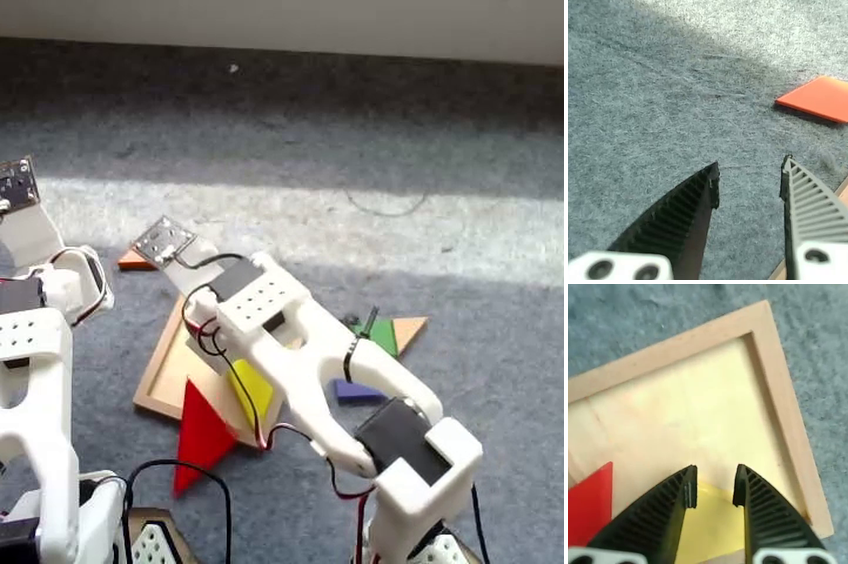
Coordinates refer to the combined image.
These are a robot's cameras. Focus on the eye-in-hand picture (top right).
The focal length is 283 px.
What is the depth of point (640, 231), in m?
0.09
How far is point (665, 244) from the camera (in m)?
0.09
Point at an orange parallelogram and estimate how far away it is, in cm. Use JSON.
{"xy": [831, 98], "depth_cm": 18.2}
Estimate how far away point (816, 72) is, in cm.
19.2
